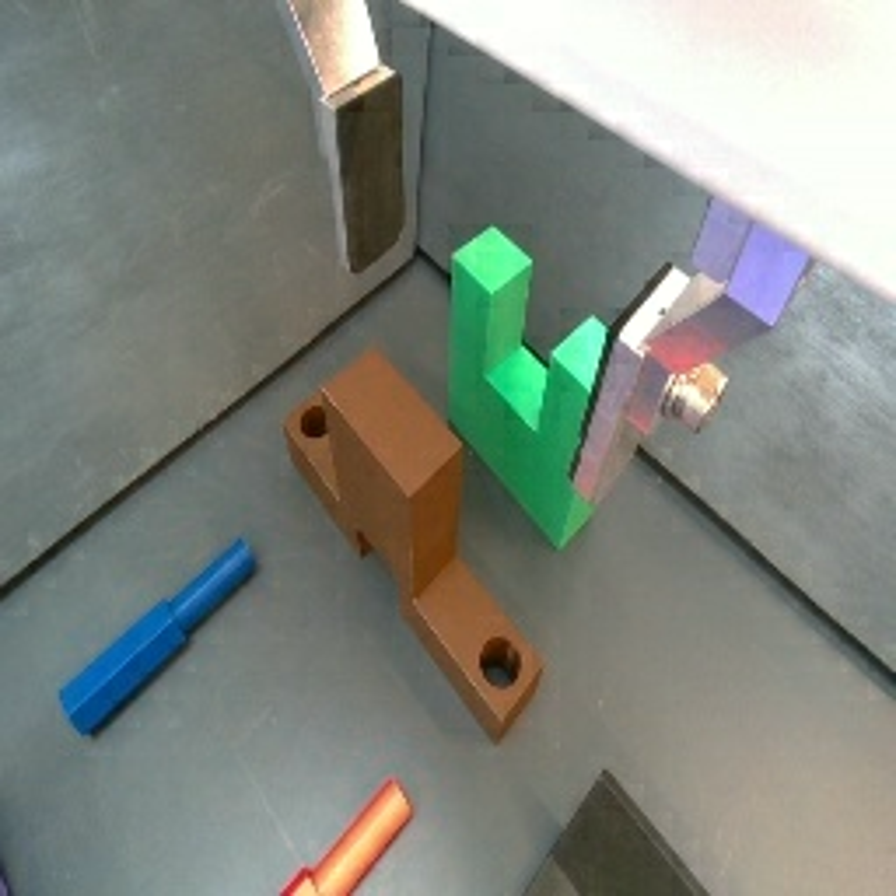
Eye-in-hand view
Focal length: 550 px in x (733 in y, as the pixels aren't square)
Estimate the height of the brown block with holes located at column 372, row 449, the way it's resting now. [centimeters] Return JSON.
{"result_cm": 10.0}
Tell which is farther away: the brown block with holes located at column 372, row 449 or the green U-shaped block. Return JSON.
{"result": "green U-shaped block"}
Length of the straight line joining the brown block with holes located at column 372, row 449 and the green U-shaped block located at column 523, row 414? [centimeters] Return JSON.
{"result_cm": 10.1}
